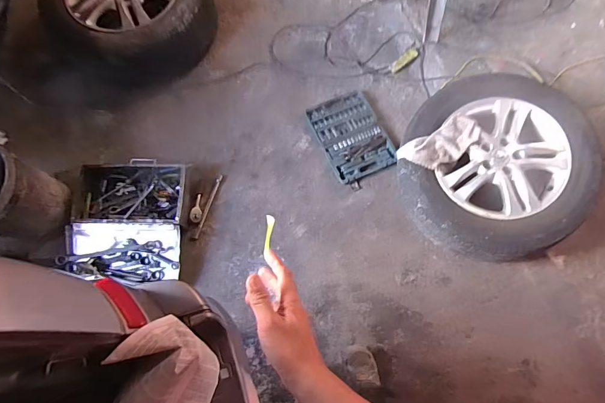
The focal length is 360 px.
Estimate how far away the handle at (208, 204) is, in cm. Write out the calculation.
Opposite edges: (223, 175), (192, 240)
Real span ≈ 28.7 cm
Span in pixels = √((223 - 192)² + (240 - 175)²) = 72 px
Distance from the camera = focal length × real span / span in pixels = 360 × 28.7 / 72 = 143.5 cm
